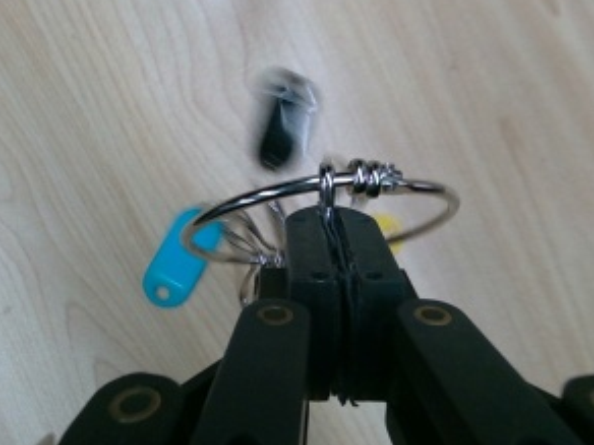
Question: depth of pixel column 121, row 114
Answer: Approx. 19.7 centimetres

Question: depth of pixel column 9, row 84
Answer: Approx. 19.1 centimetres

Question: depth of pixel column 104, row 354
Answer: Approx. 19.3 centimetres

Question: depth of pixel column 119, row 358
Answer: Approx. 19.4 centimetres

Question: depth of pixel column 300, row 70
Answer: Approx. 20.8 centimetres

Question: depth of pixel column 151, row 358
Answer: Approx. 19.6 centimetres

